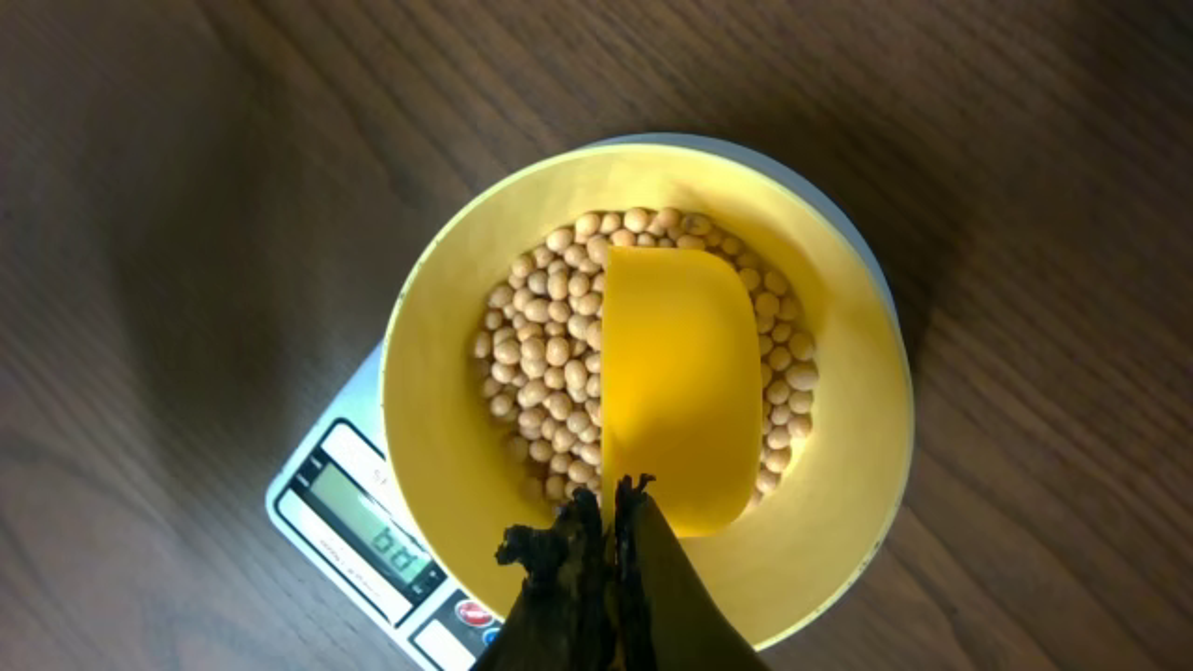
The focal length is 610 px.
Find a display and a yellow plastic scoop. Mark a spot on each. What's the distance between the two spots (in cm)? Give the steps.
Display: at (349, 504), depth ≈ 22.2 cm
Yellow plastic scoop: at (681, 371), depth ≈ 11.5 cm
Gap across the image ≈ 12.0 cm
Depth gap = 22.2 - 11.5 = 10.7 cm
Straight-line distance = √(gap across the image² + depth gap²) = √(12.0² + 10.7²) = 16.1 cm
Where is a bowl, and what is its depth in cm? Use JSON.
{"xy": [789, 556], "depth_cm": 14.4}
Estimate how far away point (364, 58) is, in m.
0.218
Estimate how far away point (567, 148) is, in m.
0.210
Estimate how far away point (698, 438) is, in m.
0.114
